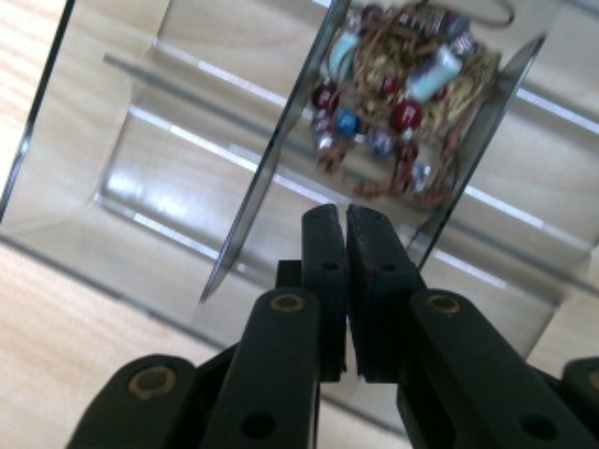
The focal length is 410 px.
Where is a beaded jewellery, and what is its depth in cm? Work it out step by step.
Position in the image: (401, 105)
Opposite edges: (322, 63), (474, 111)
Size in pixels = √((474 - 322)² + (111 - 63)²) = 159 px
Actual size ≈ 5.5 cm
Distance = focal length × actual size / size in pixels = 410 × 5.5 / 159 = 14.2 cm
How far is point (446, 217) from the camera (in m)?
0.133
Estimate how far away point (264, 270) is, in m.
0.159
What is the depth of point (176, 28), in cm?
14.8
